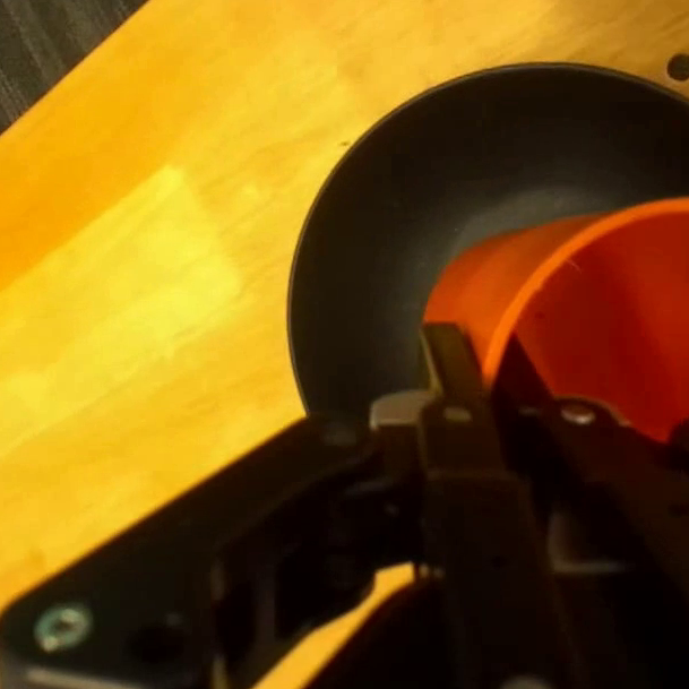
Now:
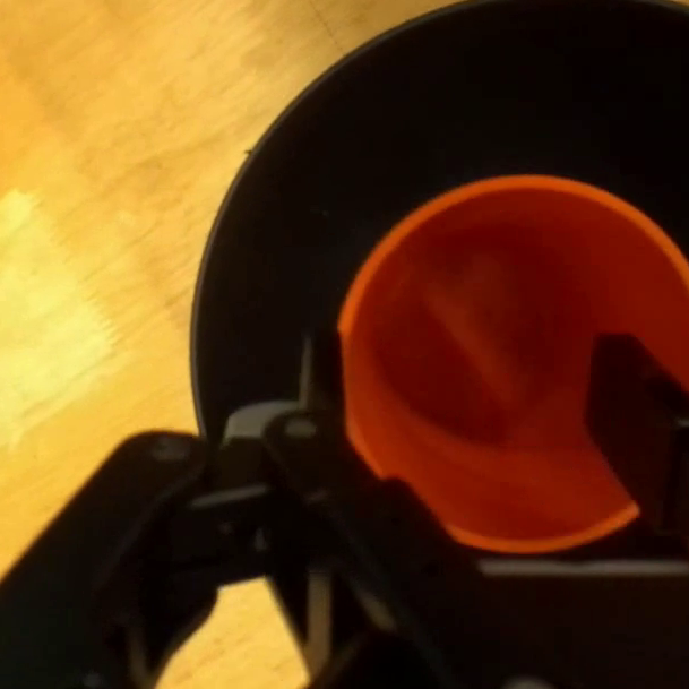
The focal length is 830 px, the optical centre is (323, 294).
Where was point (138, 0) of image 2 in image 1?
[261, 18]
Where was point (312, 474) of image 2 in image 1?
on the gripper
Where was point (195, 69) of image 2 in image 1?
[303, 76]
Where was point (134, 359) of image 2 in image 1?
[255, 300]
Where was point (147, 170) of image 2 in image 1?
[266, 155]
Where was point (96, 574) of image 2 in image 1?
on the gripper
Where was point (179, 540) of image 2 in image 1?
on the gripper
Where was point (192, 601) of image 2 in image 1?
on the gripper
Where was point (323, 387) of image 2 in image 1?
on the gripper
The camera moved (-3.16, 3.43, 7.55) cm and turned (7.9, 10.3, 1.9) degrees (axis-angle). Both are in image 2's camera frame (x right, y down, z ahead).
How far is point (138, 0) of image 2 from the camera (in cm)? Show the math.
Same point in image 1: (261, 18)
Lens distortion: small
Without the rotation = (261, 18) rotated by (-7.9, -10.3, -1.9) degrees = (105, 139)
Parallax in y = 139 - 0 = 139 px
Pixels from centre = 139 - 294 = -155 px
Depth = (focal length * move down - pixels from centre * move ahead) / parallax = (830 * 3.43 - (-155) * 7.55) / 139 = (2846.9 - (-1170.25)) / 139 = 4017.15 / 139 = 28.9 cm
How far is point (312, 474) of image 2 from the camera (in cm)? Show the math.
Same point in image 1: it moves with the camera, so can't triangulate
Depth ~ 11.0 cm
